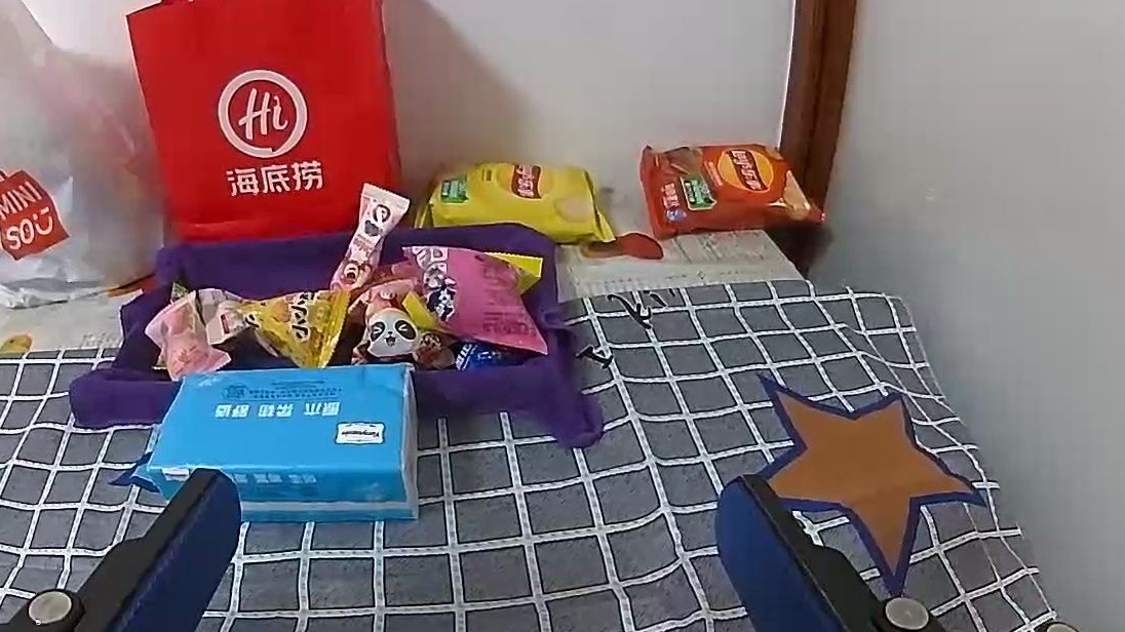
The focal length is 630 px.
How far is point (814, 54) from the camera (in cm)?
59.9
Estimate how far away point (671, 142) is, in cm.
69.0
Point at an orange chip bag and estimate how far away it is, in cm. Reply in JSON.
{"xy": [730, 186], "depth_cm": 62.6}
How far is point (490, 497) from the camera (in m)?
0.371
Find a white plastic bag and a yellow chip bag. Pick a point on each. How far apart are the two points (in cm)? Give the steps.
White plastic bag: at (22, 162), depth ≈ 46.7 cm
Yellow chip bag: at (517, 196), depth ≈ 61.3 cm
Gap in the image plane ≈ 46.6 cm
Depth gap = 61.3 - 46.7 = 14.6 cm
Straight-line distance = sqrt(gap in the image plane^2 + depth gap^2) = sqrt(46.6^2 + 14.6^2) = 48.8 cm
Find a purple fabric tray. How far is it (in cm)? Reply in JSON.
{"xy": [261, 263], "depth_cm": 57.0}
